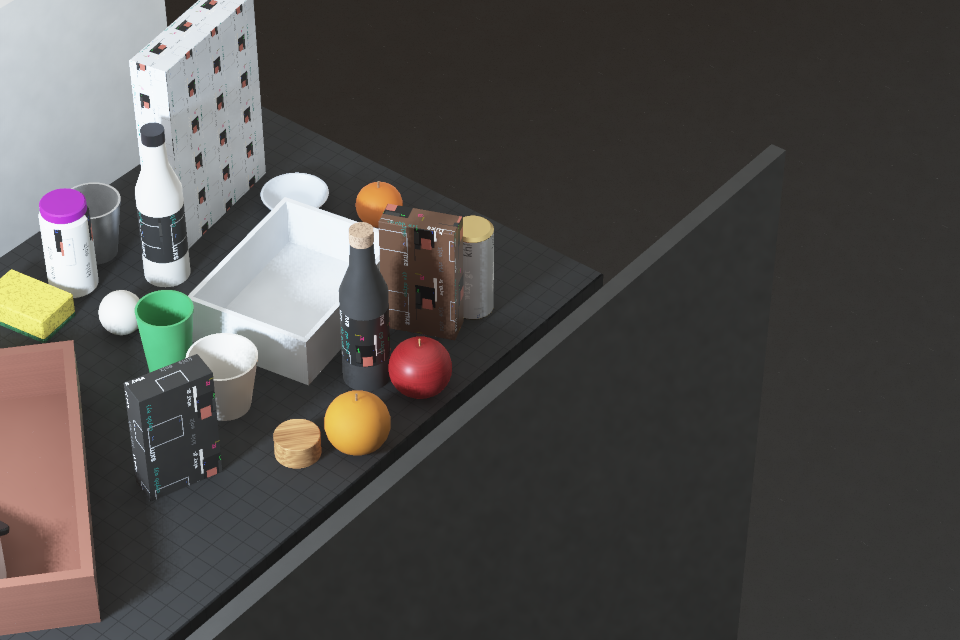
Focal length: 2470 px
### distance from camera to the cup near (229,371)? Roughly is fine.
3.0 m

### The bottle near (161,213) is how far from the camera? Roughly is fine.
3.1 m

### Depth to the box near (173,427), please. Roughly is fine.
2.9 m

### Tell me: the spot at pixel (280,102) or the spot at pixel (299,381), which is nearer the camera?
The spot at pixel (299,381)

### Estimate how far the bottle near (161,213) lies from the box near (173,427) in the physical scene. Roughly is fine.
0.4 m

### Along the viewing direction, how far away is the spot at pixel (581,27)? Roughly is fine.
5.3 m

